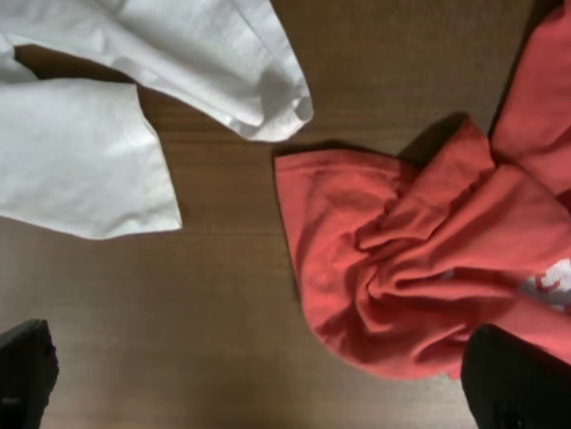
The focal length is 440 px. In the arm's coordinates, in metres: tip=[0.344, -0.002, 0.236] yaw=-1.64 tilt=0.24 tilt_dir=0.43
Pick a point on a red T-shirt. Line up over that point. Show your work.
Red T-shirt: at (528, 237)
Where the gripper would land: (298, 161)
Offset right in the picture ≈ 0.162 m
Offset up in the picture ≈ -0.046 m
Picture right, in the arm's axes = (cos(yaw), sin(yaw)) = (cos(-1.64), sin(-1.64)) = (-0.069, -0.998)
Picture up, in the arm's axes = (-sin(yaw), cos(yaw)) = (0.998, -0.069)
Move = offset right * picture right + offset up * picture up = 0.162 * (-0.069, -0.998) + (-0.046) * (0.998, -0.069) = (-0.057, -0.159) m
Target = tip + move = (0.344, -0.002) + (-0.057, -0.159) = (0.287, -0.161) m
Distance to move = sqrt((-0.057)^2 + (-0.159)^2) = 0.169 m
Lined up before the move (within 0.02 m)? 0.169 >= 0.02, so no
